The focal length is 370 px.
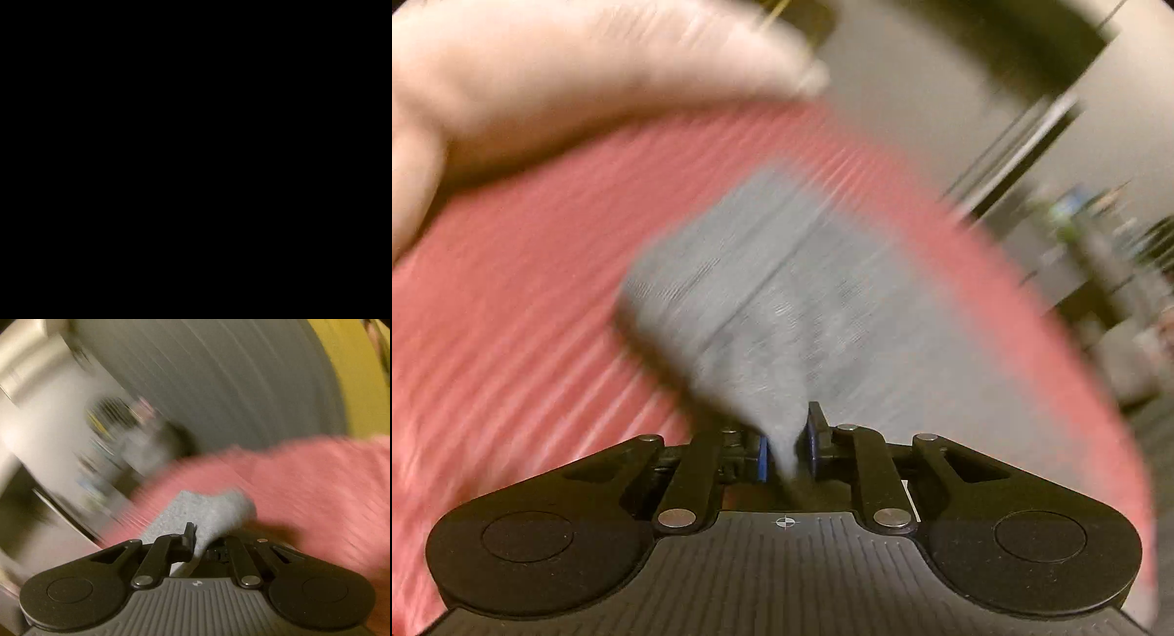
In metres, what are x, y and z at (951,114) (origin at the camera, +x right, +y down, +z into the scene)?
(0.811, -1.011, 1.436)

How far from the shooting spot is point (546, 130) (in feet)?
0.546

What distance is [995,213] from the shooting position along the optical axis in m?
1.388

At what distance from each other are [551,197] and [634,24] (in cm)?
12.5

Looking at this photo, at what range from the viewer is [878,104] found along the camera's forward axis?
60.86 inches

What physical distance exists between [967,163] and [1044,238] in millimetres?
606

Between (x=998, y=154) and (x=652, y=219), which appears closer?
(x=652, y=219)

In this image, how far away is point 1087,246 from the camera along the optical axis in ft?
3.767

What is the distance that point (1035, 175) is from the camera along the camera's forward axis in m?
1.337

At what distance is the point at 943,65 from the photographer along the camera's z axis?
129.7cm

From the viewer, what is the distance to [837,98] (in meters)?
1.601

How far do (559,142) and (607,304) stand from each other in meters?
0.128

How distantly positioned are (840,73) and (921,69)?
40.9 cm

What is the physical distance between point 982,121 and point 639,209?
5.970 feet

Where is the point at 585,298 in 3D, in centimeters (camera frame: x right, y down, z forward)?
(-9.5, -1.2, 15.9)

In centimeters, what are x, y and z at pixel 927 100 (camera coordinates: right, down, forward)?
(69.3, -108.0, 144.4)

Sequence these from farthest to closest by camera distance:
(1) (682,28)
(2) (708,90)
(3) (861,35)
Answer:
(3) (861,35) → (2) (708,90) → (1) (682,28)

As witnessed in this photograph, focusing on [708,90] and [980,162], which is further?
[980,162]

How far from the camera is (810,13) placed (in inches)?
51.41

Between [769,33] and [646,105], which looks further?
[769,33]

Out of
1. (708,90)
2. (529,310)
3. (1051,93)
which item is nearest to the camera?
(529,310)

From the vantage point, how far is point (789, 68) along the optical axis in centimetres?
33.6

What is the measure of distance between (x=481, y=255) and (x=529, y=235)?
2.9cm
